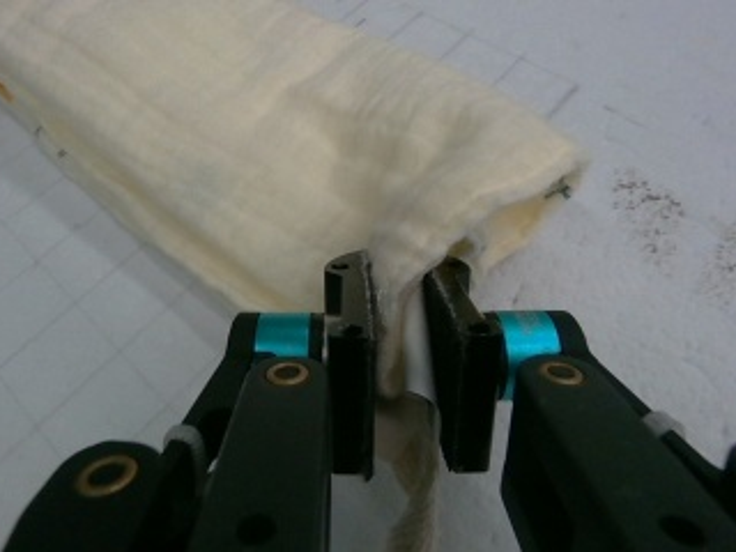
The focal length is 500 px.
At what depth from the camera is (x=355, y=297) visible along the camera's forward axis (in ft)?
0.26

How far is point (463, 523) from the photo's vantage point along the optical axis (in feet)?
0.33

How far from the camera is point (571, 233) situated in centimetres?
12.9

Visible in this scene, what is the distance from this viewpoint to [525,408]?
67 mm

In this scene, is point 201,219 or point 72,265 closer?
point 201,219

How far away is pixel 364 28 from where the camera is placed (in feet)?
0.56

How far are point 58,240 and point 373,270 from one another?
0.10 metres

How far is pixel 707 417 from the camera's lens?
0.11 meters

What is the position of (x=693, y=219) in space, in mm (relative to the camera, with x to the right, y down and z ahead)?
(82, -14, 130)

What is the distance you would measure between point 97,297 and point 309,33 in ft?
0.29

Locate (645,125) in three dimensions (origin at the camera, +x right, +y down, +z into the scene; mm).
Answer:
(78, -43, 145)

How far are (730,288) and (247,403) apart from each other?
118mm

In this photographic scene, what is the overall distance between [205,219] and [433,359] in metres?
0.06

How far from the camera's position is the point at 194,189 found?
0.357 ft

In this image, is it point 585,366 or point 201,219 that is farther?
point 201,219

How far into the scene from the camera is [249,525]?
0.149 feet

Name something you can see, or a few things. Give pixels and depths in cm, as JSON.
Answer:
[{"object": "cloth", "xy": [242, 150], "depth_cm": 11.4}]

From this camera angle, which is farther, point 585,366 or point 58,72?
point 58,72
